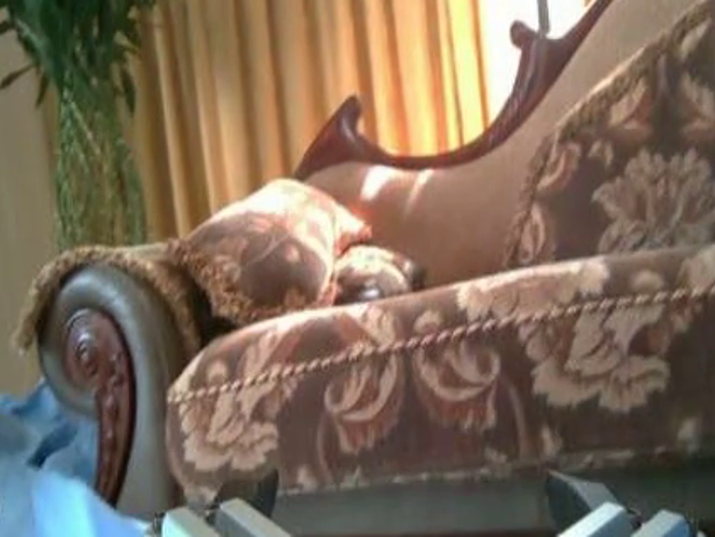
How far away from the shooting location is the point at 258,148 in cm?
278.5

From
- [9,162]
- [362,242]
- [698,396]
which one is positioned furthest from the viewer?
[9,162]

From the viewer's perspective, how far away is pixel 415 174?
180.0 centimetres

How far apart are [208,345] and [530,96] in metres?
1.19

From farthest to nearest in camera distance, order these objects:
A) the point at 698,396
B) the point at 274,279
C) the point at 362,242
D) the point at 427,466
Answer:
the point at 362,242 > the point at 274,279 > the point at 427,466 > the point at 698,396

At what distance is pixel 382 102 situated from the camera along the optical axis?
253.9cm

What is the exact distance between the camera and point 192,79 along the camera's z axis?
110.85 inches

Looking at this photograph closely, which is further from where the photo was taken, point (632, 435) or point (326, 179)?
point (326, 179)

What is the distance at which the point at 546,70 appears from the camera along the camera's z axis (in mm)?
1736

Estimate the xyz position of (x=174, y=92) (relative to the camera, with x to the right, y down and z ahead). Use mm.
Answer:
(-919, -661, 2848)

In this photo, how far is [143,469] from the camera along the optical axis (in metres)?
1.09

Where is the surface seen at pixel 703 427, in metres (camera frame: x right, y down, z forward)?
(0.473, 0.162, 0.725)

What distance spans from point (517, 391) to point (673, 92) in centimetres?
88.1

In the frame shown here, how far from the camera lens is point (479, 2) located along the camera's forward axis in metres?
2.31

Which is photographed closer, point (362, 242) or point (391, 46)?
point (362, 242)

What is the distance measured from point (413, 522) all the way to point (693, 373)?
47.7 centimetres

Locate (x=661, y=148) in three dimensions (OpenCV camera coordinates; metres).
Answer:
(0.731, -0.215, 1.306)

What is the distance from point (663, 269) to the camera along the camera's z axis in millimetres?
795

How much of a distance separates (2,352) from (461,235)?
6.782ft

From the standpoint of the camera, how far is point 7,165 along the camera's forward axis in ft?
8.52

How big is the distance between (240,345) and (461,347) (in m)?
0.40

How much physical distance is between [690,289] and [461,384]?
338 millimetres

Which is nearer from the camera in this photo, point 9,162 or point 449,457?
point 449,457
